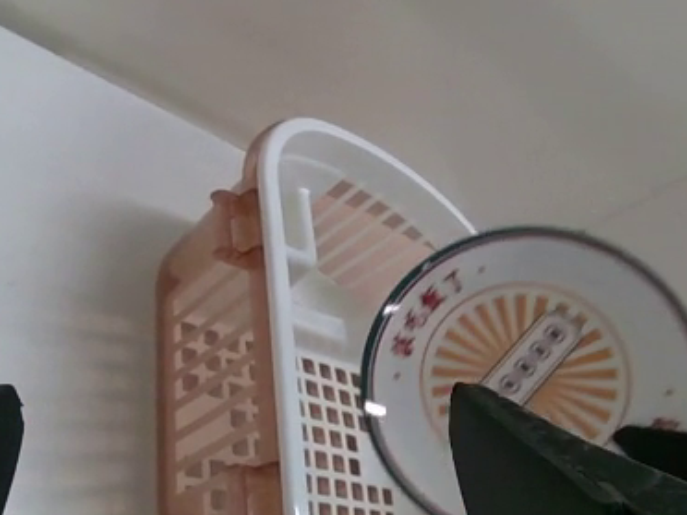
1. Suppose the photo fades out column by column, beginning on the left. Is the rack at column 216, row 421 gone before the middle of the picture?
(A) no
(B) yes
(B) yes
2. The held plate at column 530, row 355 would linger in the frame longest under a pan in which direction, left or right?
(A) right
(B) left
(A) right
